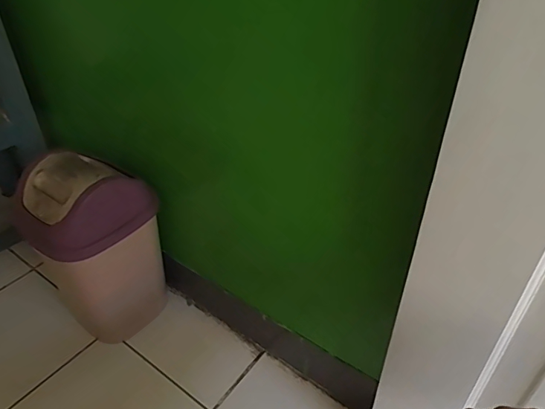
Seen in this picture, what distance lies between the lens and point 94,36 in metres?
0.910

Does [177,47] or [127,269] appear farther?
[177,47]

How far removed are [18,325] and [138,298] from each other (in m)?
0.259

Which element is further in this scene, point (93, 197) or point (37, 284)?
point (37, 284)

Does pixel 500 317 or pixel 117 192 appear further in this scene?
pixel 117 192

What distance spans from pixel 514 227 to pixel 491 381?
204 millimetres

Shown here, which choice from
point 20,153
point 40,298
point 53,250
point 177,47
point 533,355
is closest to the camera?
point 533,355

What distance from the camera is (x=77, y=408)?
2.540ft

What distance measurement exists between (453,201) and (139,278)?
672 mm

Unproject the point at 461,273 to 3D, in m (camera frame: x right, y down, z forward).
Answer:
(0.174, 0.063, 0.395)

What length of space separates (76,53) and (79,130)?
22.7 centimetres

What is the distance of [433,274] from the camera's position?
416 millimetres

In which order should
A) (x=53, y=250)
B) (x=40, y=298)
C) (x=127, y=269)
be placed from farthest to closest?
(x=40, y=298), (x=127, y=269), (x=53, y=250)

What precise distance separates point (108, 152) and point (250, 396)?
2.474 ft

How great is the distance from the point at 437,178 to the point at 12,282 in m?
1.000

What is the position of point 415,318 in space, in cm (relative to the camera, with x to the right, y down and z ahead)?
(15.7, 12.5, 46.9)

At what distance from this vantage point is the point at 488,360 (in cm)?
43.8

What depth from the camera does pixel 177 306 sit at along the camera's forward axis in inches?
37.90

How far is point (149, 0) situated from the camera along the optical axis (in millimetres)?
893

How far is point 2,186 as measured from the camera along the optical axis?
48.65 inches

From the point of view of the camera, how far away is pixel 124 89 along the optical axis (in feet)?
3.504

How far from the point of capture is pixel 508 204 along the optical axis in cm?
33.7

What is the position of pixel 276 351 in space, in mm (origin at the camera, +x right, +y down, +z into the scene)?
(7, 296, 857)
